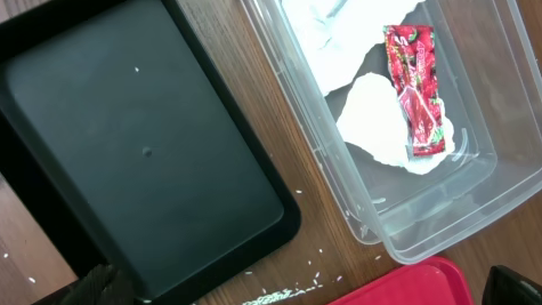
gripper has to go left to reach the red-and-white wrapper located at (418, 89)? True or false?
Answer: False.
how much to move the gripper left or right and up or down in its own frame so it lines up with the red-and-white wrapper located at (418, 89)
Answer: 11 cm to the right / 3 cm down.
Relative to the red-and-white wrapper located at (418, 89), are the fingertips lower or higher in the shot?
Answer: Lower.
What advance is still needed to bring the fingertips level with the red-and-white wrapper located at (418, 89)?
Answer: 29 cm.
